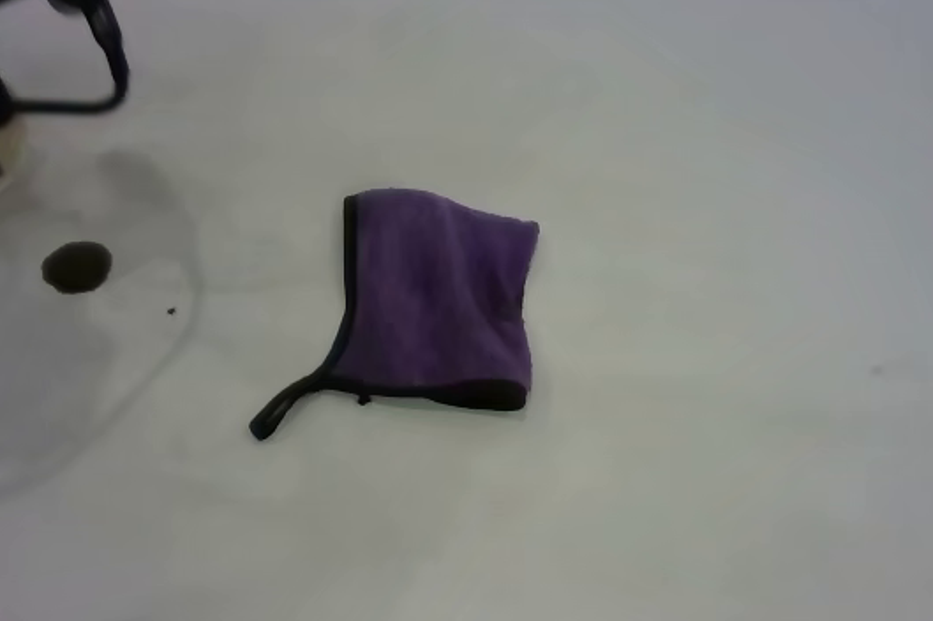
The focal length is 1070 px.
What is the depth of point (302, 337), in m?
0.565
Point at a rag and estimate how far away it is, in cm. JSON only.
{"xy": [436, 302], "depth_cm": 56.9}
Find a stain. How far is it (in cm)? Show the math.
Location: (76, 265)
Endpoints: (41, 268), (110, 268)
Size in the image = 110 - 41 = 69 px
True size ≈ 3.6 cm
Depth = focal length × true size / size in the image = 1070 × 3.6 / 69 = 55.8 cm
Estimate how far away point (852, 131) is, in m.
0.659
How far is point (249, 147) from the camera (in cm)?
63.6
